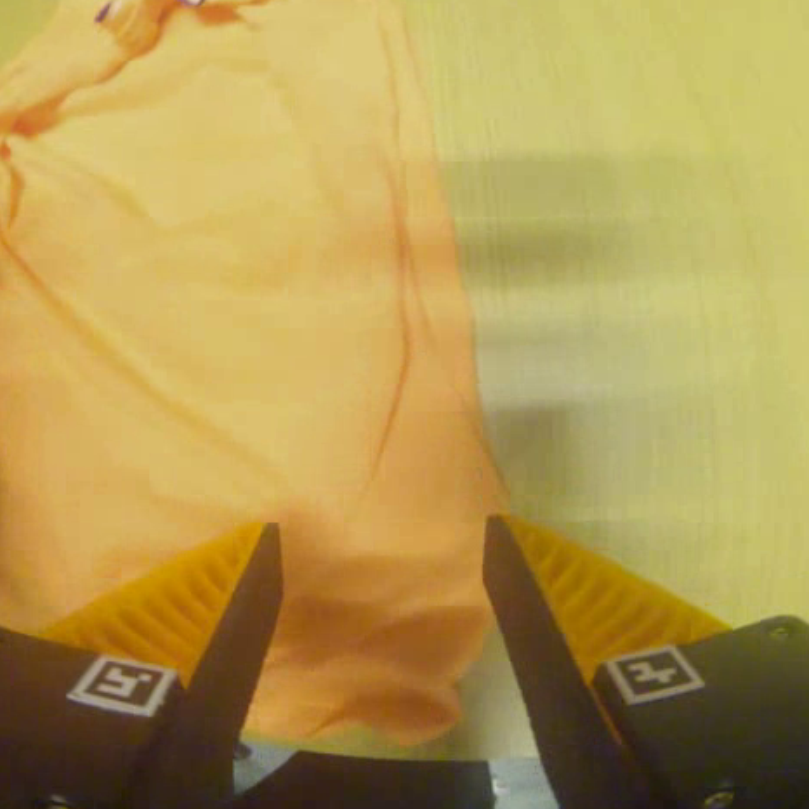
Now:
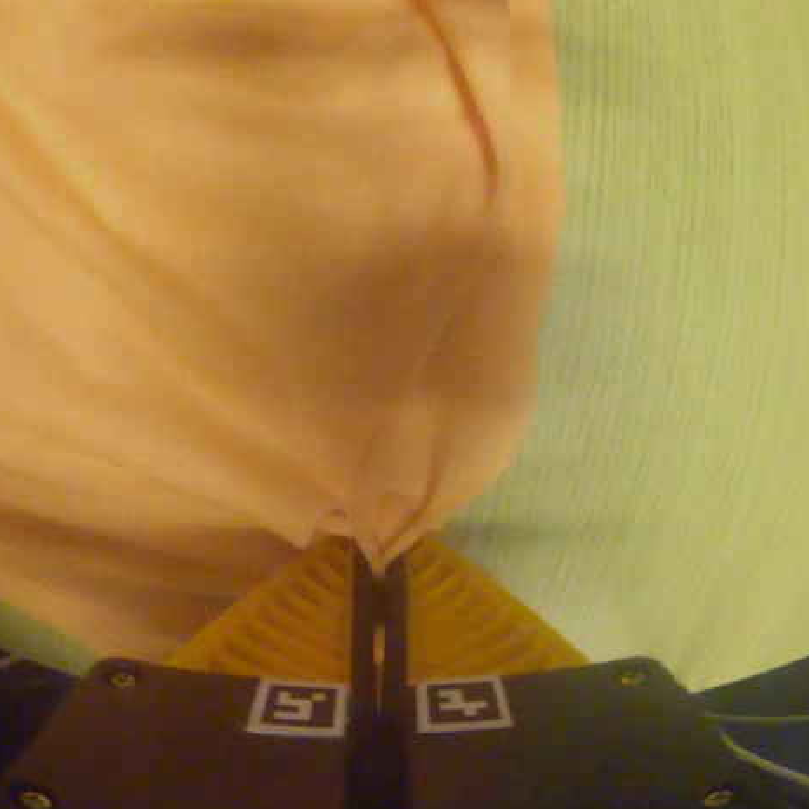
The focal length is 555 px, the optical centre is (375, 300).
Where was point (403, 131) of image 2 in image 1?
[338, 288]
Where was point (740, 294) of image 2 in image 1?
[662, 348]
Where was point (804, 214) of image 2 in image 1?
[720, 256]
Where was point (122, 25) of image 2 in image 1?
[141, 241]
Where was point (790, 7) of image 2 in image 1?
[676, 58]
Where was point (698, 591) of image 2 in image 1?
hidden
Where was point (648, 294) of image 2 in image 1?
[566, 369]
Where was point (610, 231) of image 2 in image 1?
[520, 326]
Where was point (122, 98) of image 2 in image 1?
[152, 295]
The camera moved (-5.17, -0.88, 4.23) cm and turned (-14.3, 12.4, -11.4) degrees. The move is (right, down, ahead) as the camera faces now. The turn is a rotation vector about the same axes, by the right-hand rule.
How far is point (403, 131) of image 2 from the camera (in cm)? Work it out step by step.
Same point in image 1: (338, 288)
Lens distortion: too large to triangulate
Depth by eye ≈ 12.8 cm
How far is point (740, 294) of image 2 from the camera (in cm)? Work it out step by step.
Same point in image 1: (662, 348)
Lens distortion: too large to triangulate
Depth by eye ≈ 13.7 cm
